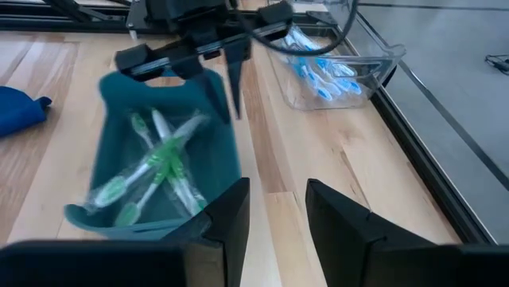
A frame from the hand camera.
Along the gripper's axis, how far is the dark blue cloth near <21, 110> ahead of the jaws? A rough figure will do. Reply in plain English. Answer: The forward distance from the fingertips along the tool axis to the dark blue cloth near <21, 110> is 22 cm.
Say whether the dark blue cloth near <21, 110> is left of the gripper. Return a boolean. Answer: True
